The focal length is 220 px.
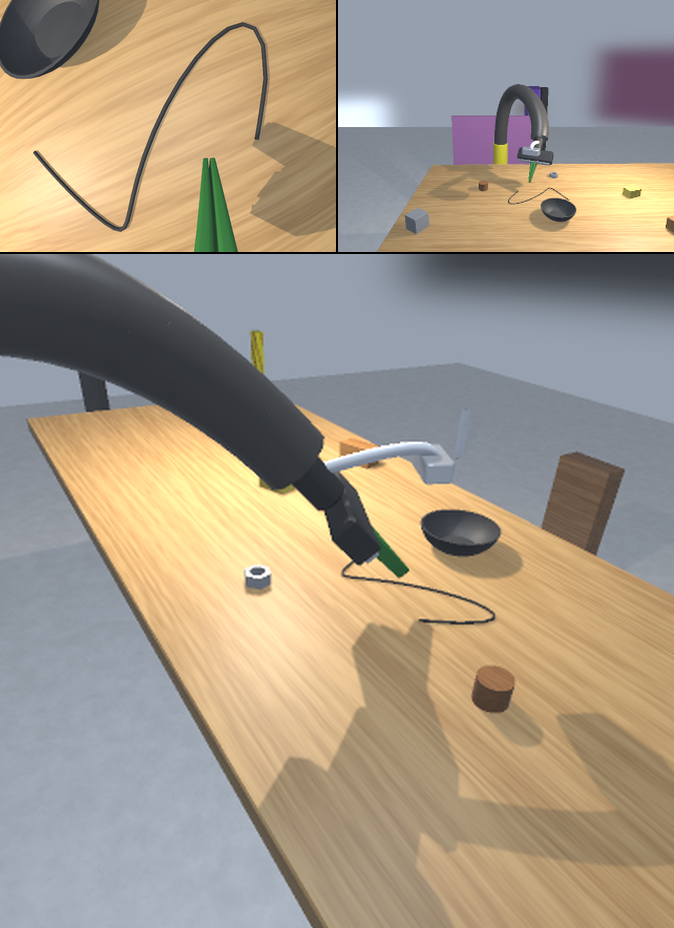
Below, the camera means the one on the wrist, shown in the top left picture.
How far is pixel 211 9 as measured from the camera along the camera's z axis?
166mm

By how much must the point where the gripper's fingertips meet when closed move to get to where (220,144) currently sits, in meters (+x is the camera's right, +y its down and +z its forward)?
(0.018, -0.009, 0.042)

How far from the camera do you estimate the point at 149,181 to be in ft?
0.550

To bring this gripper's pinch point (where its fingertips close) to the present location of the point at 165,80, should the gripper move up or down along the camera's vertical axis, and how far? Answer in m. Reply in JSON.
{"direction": "up", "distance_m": 0.059}

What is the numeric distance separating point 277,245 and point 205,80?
0.158 meters

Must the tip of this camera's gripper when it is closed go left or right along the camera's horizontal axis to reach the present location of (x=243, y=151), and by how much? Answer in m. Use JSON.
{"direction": "right", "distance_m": 0.036}

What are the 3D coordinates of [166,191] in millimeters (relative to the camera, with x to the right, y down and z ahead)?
(-2, 52, 166)

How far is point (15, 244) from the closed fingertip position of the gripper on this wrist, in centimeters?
24.6

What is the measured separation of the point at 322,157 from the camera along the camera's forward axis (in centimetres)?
15.1

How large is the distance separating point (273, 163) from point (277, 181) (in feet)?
0.052

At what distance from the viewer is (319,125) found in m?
0.152

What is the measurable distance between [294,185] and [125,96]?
159mm

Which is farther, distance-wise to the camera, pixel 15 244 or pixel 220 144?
pixel 15 244

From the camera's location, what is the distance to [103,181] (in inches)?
6.78

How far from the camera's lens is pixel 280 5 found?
158 millimetres

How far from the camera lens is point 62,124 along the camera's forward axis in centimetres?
17.8

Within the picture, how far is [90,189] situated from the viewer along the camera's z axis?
6.83 inches

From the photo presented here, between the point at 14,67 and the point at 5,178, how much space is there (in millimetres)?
118

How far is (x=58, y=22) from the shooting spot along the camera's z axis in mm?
179

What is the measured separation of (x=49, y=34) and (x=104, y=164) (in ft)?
0.457

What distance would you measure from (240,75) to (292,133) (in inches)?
2.53

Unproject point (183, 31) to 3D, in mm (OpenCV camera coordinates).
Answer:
(12, -79, 168)

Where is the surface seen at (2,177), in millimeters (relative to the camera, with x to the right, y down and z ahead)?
(-186, 56, 187)
